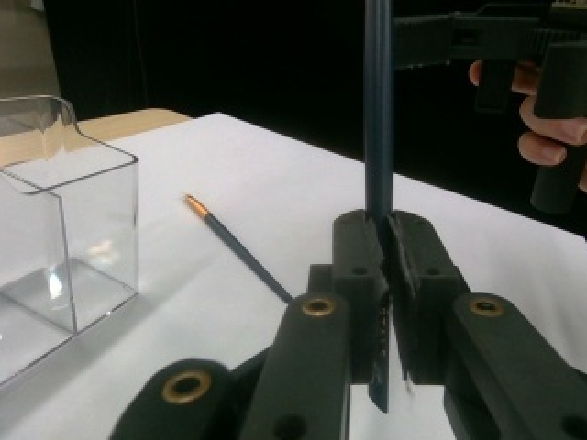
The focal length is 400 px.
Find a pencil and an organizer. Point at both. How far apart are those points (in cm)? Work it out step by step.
Pencil: at (197, 206), depth ~ 32.0 cm
Organizer: at (44, 264), depth ~ 16.6 cm
Difference in the image plane ~ 3.1 cm
Depth difference = 32.0 - 16.6 = 15.4 cm
Total distance = sqrt(difference in the image plane**2 + depth difference**2) = sqrt(3.1**2 + 15.4**2) = 15.7 cm
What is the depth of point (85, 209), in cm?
17.4
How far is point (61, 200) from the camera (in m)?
0.161
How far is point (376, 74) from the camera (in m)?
0.093
